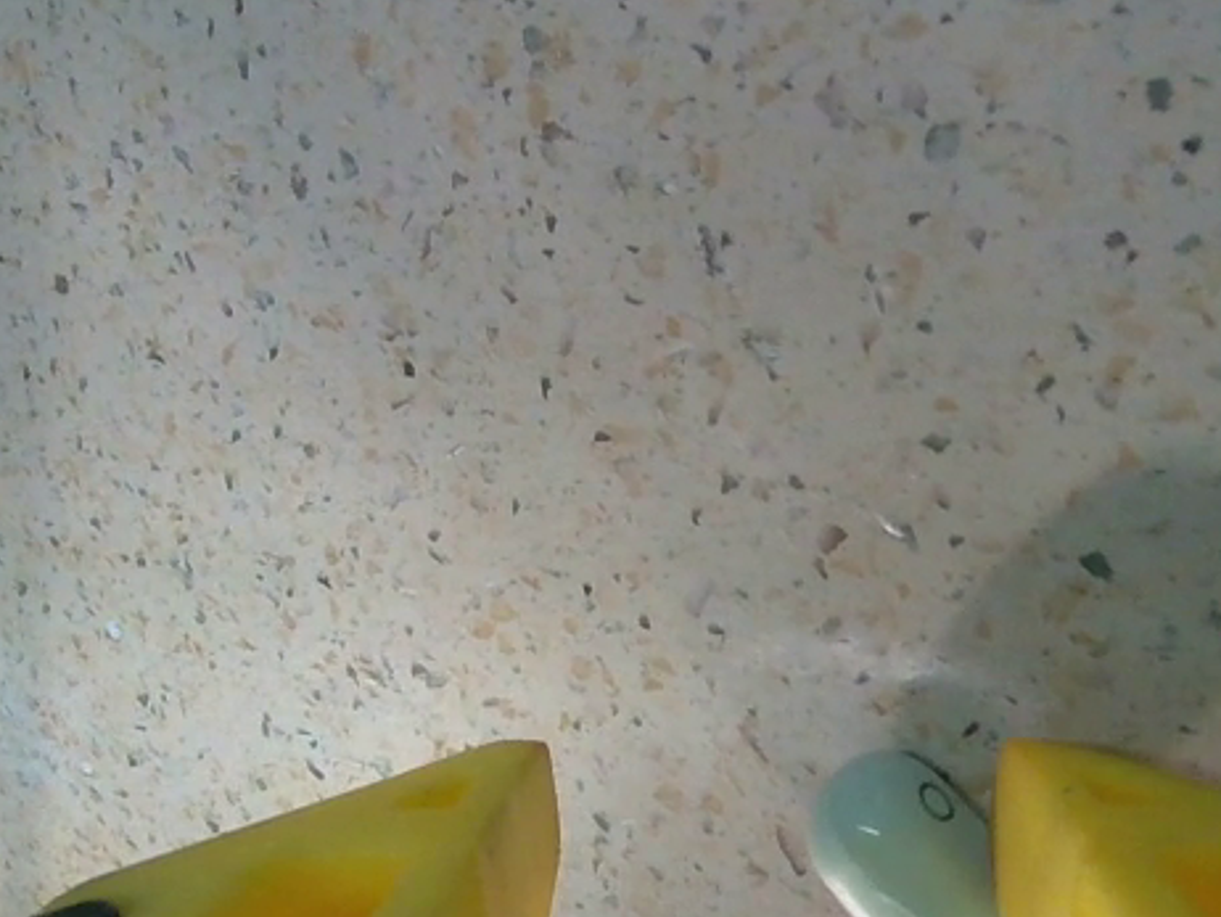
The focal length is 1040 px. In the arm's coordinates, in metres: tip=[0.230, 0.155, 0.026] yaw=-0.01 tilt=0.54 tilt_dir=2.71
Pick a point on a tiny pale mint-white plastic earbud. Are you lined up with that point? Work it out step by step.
Tiny pale mint-white plastic earbud: at (897, 836)
Where the gripper would land: (855, 701)
Offset right in the picture ≈ 0.008 m
Offset up in the picture ≈ -0.008 m
Picture right, in the arm's axes = (cos(yaw), sin(yaw)) = (cos(-0.01), sin(-0.01)) = (1.000, -0.010)
Picture up, in the arm's axes = (-sin(yaw), cos(yaw)) = (0.010, 1.000)
Move = offset right × picture right + offset up × picture up = 0.008 × (1.000, -0.010) + (-0.008) × (0.010, 1.000) = (0.008, -0.008) m
New position = tip + move = (0.230, 0.155) + (0.008, -0.008) = (0.238, 0.147) m
Length of the move = √(0.008² + (-0.008)²) = 0.011 m
Lined up (within 0.02 m)? 0.011 < 0.02, so yes
